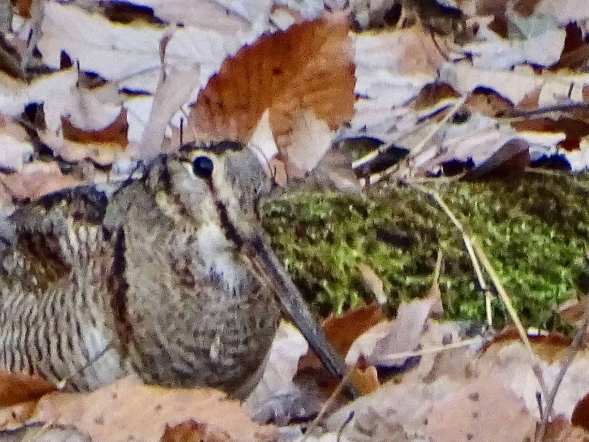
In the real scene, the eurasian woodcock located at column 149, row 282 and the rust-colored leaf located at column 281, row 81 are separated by 13.4 cm, point to point.
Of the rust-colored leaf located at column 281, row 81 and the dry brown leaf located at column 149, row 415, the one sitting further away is the rust-colored leaf.
